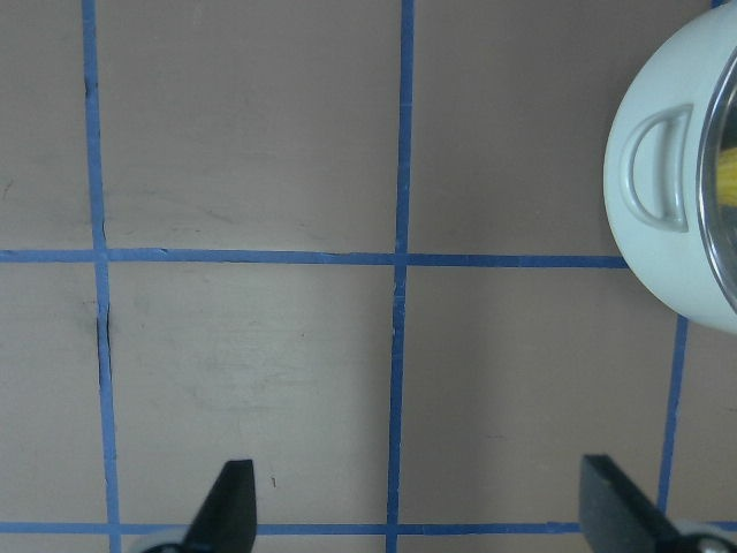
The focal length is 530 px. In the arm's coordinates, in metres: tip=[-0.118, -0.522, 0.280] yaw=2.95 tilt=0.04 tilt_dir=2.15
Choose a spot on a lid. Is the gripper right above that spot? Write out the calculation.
Lid: pixel (712, 201)
Going straight down, the gripper lands at: (378, 303)
Error right in the picture ≈ 0.187 m
Error up in the picture ≈ 0.081 m
Picture right, in the arm's axes = (cos(yaw), sin(yaw)) = (cos(2.95), sin(2.95)) = (-0.982, 0.190)
Picture up, in the arm's axes = (-sin(yaw), cos(yaw)) = (-0.190, -0.982)
Move = error right * picture right + error up * picture up = 0.187 * (-0.982, 0.190) + 0.081 * (-0.190, -0.982) = (-0.199, -0.044) m
Goal = tip + move = (-0.118, -0.522) + (-0.199, -0.044) = (-0.317, -0.566) m
Distance to move = sqrt((-0.199)^2 + (-0.044)^2) = 0.204 m
Lined up (within 0.02 m)? 0.204 >= 0.02, so no
